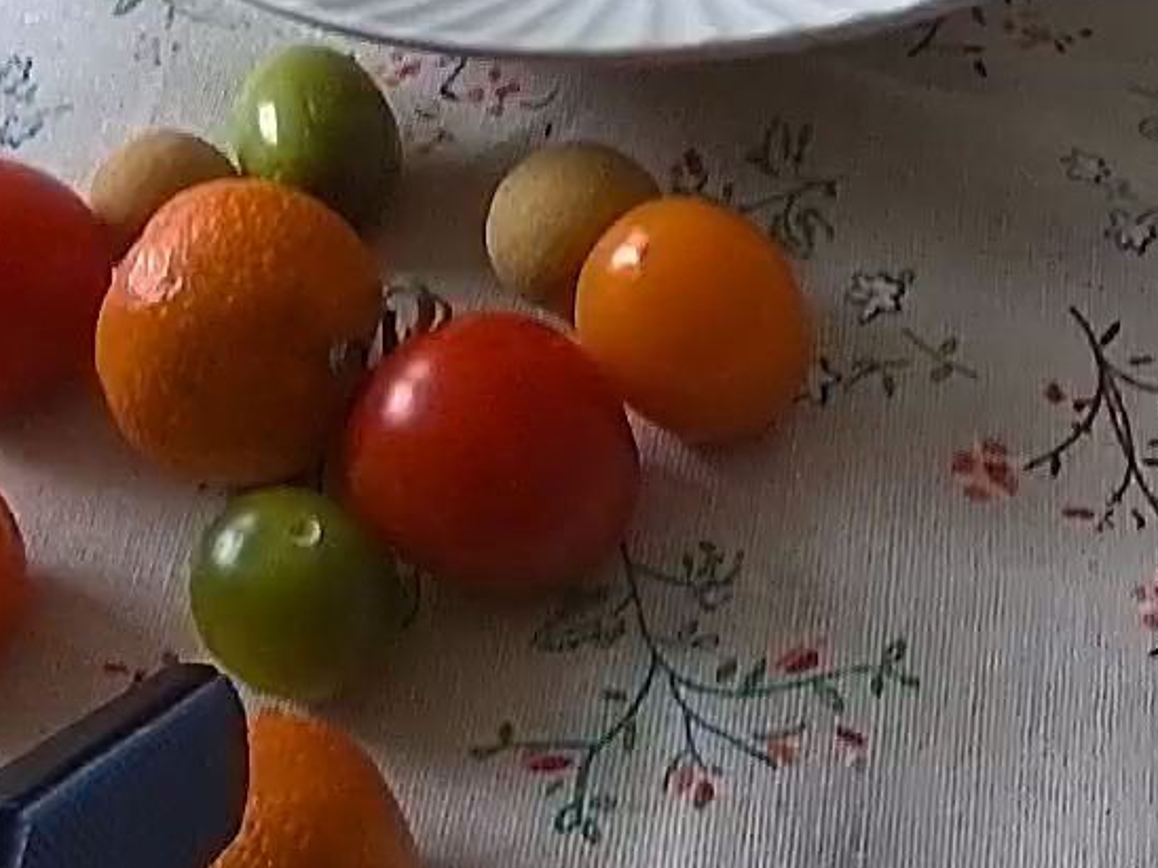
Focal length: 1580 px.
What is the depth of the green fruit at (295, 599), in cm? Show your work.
Physical span ≈ 2.6 cm
Opposite edges: (215, 519), (366, 670)
Span in pixels = √((366 - 215)² + (670 - 519)²) = 214 px
Distance from the camera = focal length · physical span / span in pixels = 1580 · 2.6 / 214 = 19.2 cm
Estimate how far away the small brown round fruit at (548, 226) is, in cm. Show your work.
Physical span ≈ 2.5 cm
Opposite edges: (503, 283), (611, 148)
Span in pixels = √((611 - 503)² + (283 - 148)²) = 173 px
Distance from the camera = focal length · physical span / span in pixels = 1580 · 2.5 / 173 = 22.8 cm
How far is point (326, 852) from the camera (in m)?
0.149
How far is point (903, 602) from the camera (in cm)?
20.2
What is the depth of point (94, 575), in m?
0.201
